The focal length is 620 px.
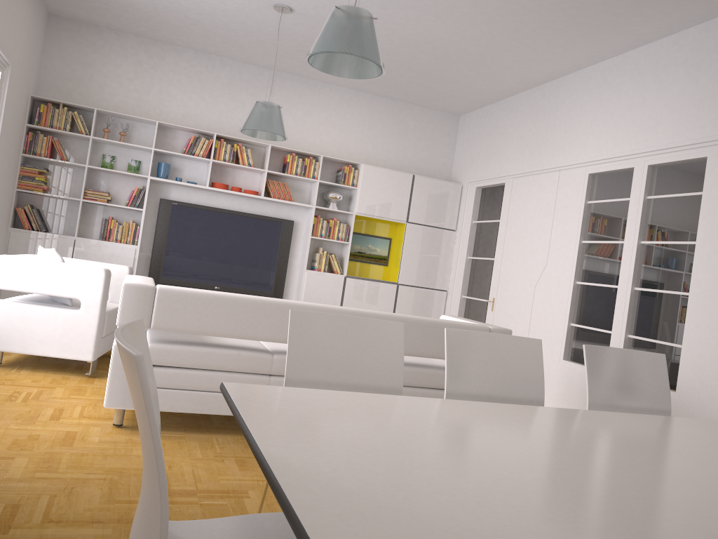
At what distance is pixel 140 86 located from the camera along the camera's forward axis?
7481 millimetres

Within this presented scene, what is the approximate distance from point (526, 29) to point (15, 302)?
4.87 meters

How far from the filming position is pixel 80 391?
4313mm

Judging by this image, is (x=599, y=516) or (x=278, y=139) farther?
(x=278, y=139)

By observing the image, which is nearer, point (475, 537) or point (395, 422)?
point (475, 537)

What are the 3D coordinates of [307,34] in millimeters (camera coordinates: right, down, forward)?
(-547, -2352, 6599)

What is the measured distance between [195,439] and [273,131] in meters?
3.11

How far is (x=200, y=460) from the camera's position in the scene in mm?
3266

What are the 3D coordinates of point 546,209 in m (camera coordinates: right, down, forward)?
(2.01, -0.50, 6.67)

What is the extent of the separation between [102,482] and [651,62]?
540cm

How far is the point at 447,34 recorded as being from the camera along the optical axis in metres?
6.05

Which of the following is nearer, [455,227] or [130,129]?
[130,129]

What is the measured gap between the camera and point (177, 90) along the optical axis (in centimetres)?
762

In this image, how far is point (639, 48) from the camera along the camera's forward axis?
5.69 m

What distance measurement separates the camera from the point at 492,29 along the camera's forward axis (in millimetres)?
5785

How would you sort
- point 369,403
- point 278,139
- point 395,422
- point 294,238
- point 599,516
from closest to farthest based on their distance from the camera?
point 599,516 < point 395,422 < point 369,403 < point 278,139 < point 294,238

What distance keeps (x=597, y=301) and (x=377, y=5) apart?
339 centimetres

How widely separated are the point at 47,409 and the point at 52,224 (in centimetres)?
395

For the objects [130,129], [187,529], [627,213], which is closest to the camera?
[187,529]

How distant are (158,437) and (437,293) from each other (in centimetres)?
755

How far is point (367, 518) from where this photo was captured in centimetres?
99

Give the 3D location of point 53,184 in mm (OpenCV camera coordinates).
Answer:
(-3498, -819, 7122)

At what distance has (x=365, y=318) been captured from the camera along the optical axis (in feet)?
8.13
